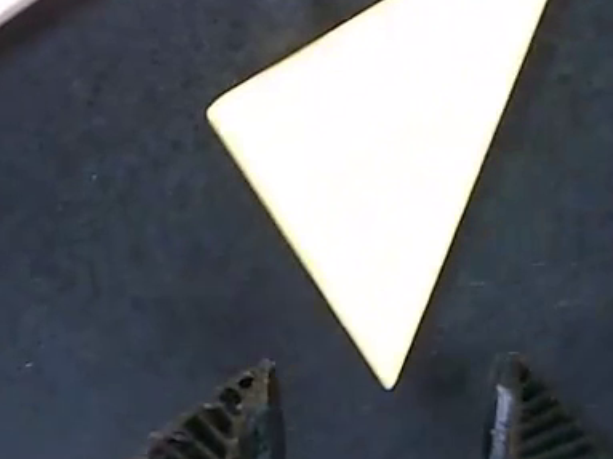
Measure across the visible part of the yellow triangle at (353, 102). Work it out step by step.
Actual size ≈ 4.3 cm
Edges: (268, 69), (485, 154)
Size in the image = √((485 - 268)² + (154 - 69)²) = 233 px
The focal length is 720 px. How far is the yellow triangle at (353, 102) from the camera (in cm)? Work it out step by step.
Depth = focal length · actual size / size in the image = 720 · 4.3 / 233 = 13.3 cm
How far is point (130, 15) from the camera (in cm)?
13.1
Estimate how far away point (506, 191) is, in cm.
14.2
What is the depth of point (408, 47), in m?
0.13
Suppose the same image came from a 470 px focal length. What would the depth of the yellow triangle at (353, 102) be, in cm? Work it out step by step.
Depth = focal length · actual size / size in the image = 470 · 4.3 / 233 = 8.7 cm
